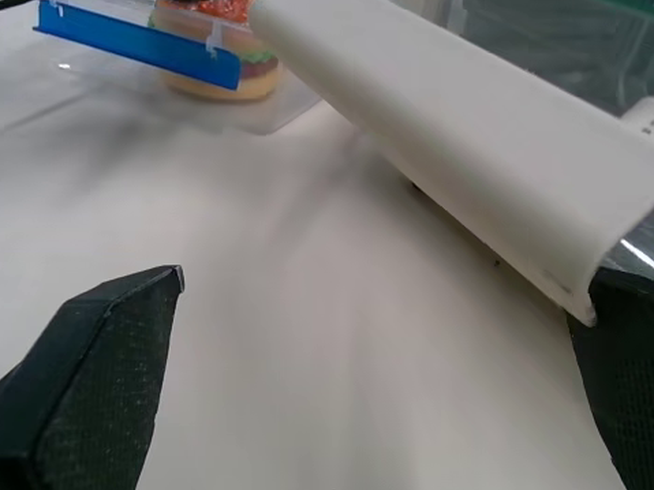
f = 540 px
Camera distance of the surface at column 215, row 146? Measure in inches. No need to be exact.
13in
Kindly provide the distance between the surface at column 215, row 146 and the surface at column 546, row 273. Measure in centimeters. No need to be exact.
27cm
